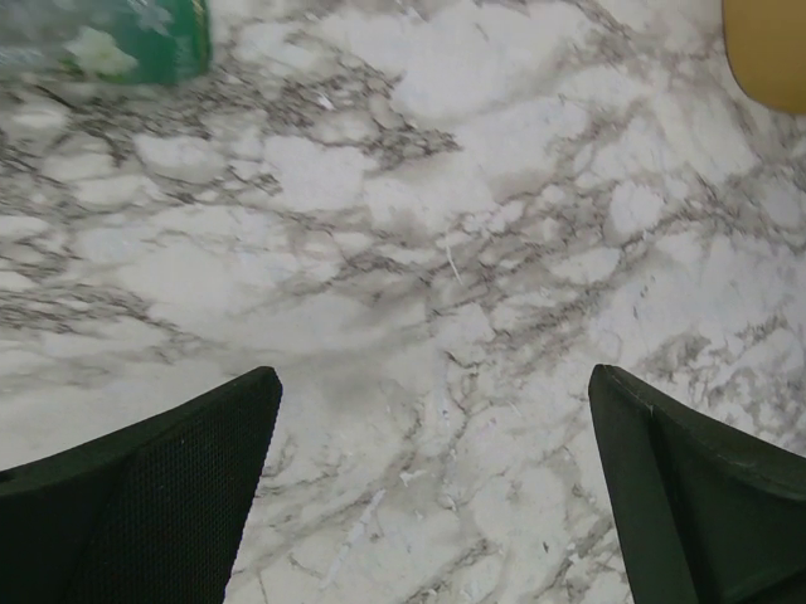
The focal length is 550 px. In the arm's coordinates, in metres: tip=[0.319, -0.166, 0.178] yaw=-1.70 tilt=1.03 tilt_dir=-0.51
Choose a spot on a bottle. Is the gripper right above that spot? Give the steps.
Bottle: at (107, 40)
Going straight down, the gripper lands at: (278, 355)
Error right in the image: about -0.078 m
Error up in the image: about 0.123 m
Image right, in the arm's axes = (cos(yaw), sin(yaw)) = (cos(-1.70), sin(-1.70)) = (-0.129, -0.992)
Image up, in the arm's axes = (-sin(yaw), cos(yaw)) = (0.992, -0.129)
Move = error right * image right + error up * image up = -0.078 * (-0.129, -0.992) + 0.123 * (0.992, -0.129) = (0.132, 0.062) m
New position = tip + move = (0.319, -0.166) + (0.132, 0.062) = (0.451, -0.104) m
Length of the move = sqrt(0.132^2 + 0.062^2) = 0.146 m
Lined up (within 0.02 m)? 0.146 >= 0.02, so no
